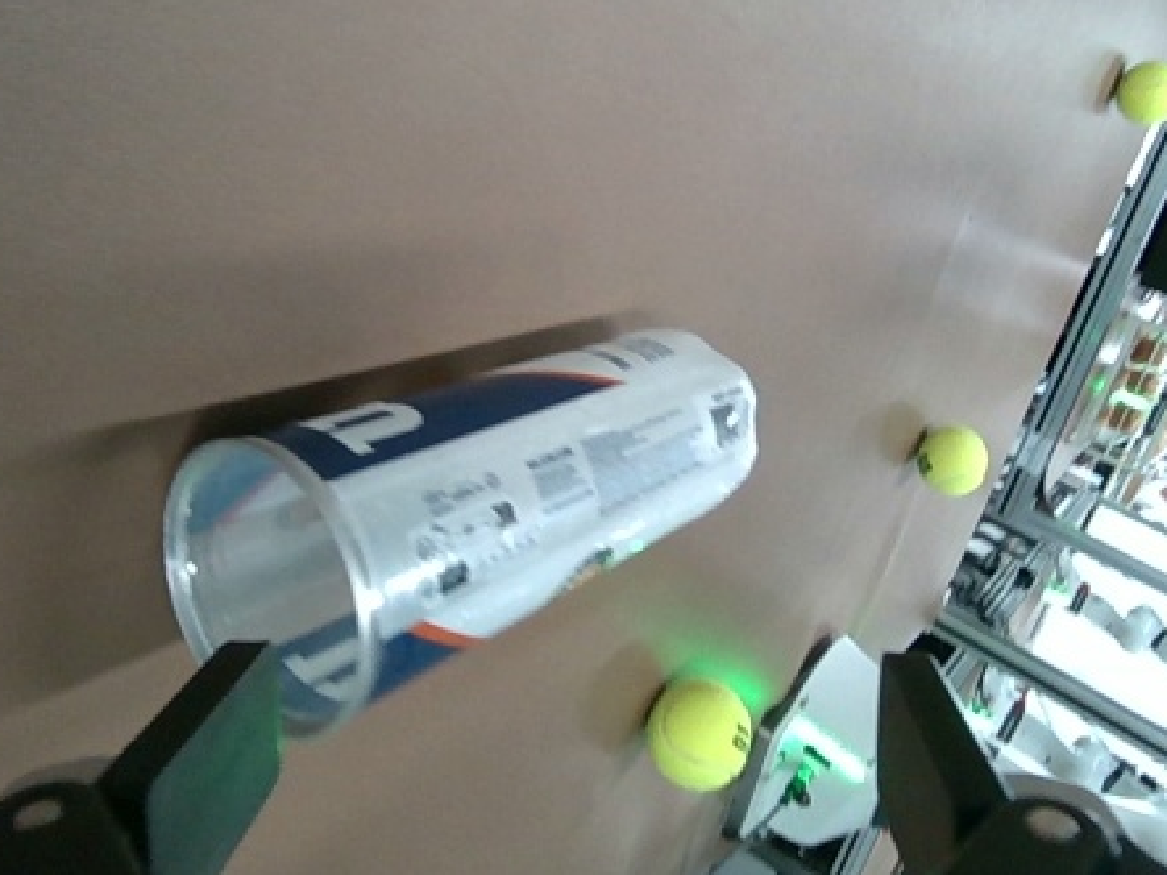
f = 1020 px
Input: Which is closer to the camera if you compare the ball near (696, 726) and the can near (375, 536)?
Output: Should be the can.
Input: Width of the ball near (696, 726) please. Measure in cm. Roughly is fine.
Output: 7 cm, roughly.
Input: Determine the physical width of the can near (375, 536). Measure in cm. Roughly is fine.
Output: Best guess: 7 cm.
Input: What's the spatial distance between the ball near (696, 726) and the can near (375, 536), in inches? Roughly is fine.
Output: roughly 18 in
